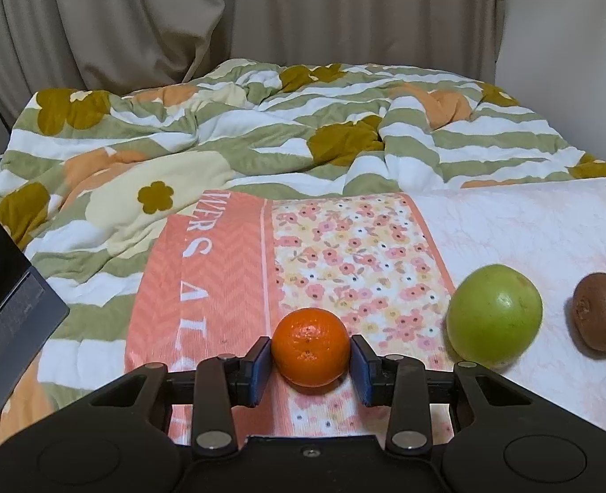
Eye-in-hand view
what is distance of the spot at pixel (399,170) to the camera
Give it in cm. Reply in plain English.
The estimated depth of the spot at pixel (399,170) from the camera is 51.8 cm.
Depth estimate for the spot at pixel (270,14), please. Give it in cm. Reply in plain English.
The distance from the camera to the spot at pixel (270,14) is 100.5 cm.
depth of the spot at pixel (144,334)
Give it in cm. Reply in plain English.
Measured from the camera, the spot at pixel (144,334) is 16.2 cm away.
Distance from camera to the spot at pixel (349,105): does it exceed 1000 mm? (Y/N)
N
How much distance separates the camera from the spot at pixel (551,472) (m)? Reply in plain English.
The spot at pixel (551,472) has a depth from the camera of 0.038 m.
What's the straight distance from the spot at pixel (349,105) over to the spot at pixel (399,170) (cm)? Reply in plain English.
The distance separating the spot at pixel (349,105) and the spot at pixel (399,170) is roughly 34.3 cm.
